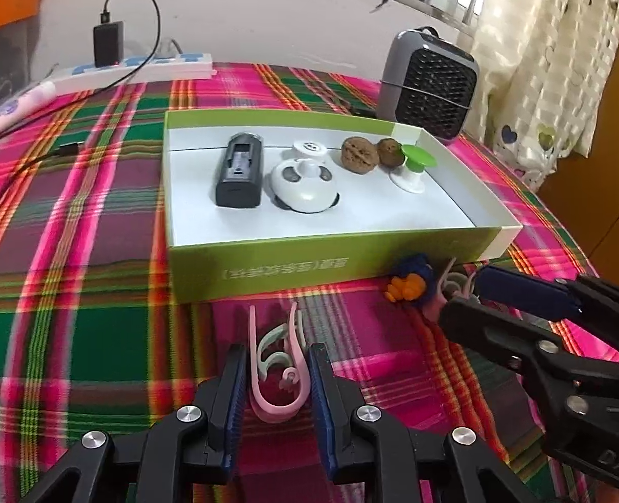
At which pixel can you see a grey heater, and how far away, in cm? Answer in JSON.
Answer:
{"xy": [429, 78], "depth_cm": 29.5}

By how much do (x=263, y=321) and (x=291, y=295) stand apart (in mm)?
21

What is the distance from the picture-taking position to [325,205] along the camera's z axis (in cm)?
20.1

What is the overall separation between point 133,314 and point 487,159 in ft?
1.625

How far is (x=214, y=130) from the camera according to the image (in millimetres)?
221

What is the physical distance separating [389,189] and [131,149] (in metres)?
0.212

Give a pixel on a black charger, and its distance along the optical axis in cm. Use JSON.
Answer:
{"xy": [239, 177], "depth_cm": 17.7}

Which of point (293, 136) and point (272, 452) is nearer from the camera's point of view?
point (272, 452)

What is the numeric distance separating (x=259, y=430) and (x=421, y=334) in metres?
0.097

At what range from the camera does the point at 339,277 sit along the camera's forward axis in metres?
0.160

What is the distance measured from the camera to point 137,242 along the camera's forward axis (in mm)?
153

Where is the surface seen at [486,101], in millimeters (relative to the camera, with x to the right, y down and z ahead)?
(459, -385, 647)

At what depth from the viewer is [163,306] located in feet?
0.431

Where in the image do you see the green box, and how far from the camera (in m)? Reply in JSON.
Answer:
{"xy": [326, 253], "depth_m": 0.141}

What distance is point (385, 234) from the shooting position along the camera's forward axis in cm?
14.6

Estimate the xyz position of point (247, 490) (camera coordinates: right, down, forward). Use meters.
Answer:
(-0.020, 0.085, 0.087)

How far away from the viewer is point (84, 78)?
29.5 centimetres

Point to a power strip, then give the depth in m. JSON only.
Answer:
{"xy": [142, 66], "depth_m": 0.324}

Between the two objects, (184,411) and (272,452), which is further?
(272,452)

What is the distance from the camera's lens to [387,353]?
0.144 metres

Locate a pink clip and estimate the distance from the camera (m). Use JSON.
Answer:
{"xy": [275, 401], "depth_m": 0.113}

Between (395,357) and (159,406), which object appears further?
(395,357)
